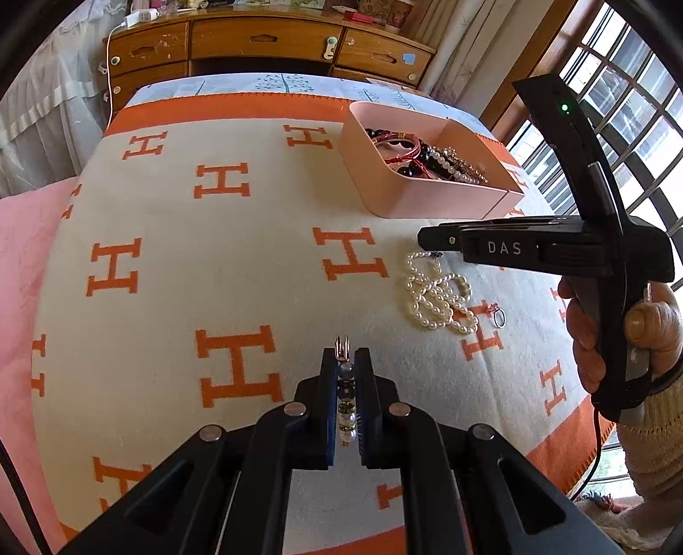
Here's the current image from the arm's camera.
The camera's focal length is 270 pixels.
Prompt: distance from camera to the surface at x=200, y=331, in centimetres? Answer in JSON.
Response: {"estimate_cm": 14.0}

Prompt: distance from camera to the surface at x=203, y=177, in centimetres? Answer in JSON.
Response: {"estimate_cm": 19.5}

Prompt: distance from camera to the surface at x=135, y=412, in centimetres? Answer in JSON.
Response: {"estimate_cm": 10.5}

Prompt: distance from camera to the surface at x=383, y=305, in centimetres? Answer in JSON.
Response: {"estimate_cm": 18.0}

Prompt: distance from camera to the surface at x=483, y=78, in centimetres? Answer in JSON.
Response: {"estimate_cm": 68.2}

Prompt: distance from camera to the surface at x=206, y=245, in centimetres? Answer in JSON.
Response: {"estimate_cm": 16.7}

